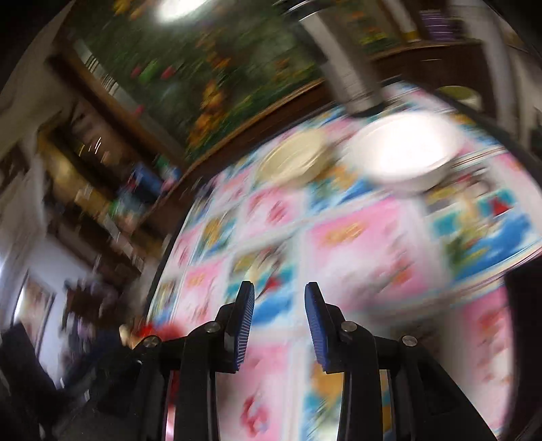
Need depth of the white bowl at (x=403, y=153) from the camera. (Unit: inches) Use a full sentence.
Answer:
The distance between the lens and the white bowl at (x=403, y=153) is 9.8in.
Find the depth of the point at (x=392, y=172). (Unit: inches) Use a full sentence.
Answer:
The depth of the point at (x=392, y=172) is 9.7in.
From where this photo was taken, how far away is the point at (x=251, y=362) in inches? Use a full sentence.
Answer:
The image puts the point at (x=251, y=362) at a depth of 8.2in.
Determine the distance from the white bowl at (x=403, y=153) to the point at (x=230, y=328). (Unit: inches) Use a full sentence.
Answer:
In the real scene, the white bowl at (x=403, y=153) and the point at (x=230, y=328) are separated by 12.2in, point to point.
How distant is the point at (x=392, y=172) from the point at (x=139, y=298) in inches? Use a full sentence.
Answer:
The point at (x=139, y=298) and the point at (x=392, y=172) are 135.4in apart.
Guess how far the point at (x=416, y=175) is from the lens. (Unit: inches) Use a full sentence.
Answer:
Along the camera's viewing axis, the point at (x=416, y=175) is 6.3in out.
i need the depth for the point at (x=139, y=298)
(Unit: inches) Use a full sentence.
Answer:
The image puts the point at (x=139, y=298) at a depth of 102.2in.
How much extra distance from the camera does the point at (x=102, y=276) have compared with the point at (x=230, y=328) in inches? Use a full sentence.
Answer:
The difference in camera distance, the point at (x=102, y=276) minus the point at (x=230, y=328), is 121.6in.
